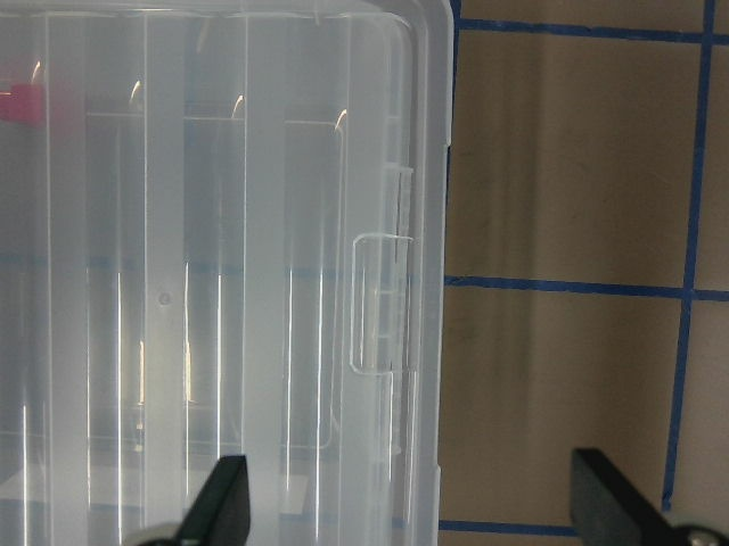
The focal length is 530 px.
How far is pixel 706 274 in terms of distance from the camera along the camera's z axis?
0.500 metres

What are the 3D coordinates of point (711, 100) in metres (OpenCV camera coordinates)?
(0.320, -0.161, 0.490)

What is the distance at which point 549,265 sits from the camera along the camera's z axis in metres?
0.500

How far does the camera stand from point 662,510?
1.683ft

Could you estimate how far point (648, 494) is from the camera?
0.512m

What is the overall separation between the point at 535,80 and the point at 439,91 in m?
0.214

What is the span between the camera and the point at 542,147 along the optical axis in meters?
0.493

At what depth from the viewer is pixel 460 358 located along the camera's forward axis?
504 millimetres

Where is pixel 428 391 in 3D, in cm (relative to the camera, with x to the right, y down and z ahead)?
(3.9, 7.4, 33.0)

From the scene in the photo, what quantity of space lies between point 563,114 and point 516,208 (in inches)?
3.81

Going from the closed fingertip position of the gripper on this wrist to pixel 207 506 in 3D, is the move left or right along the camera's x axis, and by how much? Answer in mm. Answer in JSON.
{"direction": "left", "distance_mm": 47}

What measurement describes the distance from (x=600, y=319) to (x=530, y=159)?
0.542 ft

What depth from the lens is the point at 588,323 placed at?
503 mm

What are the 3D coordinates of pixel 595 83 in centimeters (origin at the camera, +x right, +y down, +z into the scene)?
(21.1, -17.6, 48.9)

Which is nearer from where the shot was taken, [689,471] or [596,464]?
[596,464]

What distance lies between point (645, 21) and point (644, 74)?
4.9 centimetres

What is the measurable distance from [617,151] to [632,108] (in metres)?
0.042

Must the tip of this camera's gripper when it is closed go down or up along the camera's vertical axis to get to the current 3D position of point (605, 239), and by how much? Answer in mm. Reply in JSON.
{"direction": "up", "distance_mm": 89}

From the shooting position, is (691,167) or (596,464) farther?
(691,167)

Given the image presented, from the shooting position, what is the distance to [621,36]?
19.17 inches

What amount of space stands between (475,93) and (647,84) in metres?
0.160

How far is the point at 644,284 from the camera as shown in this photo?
50.1cm

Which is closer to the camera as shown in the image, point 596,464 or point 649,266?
point 596,464

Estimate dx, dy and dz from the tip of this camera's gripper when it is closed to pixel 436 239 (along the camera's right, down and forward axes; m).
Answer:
(0.031, -0.078, 0.162)

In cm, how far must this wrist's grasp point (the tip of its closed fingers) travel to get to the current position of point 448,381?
35.5
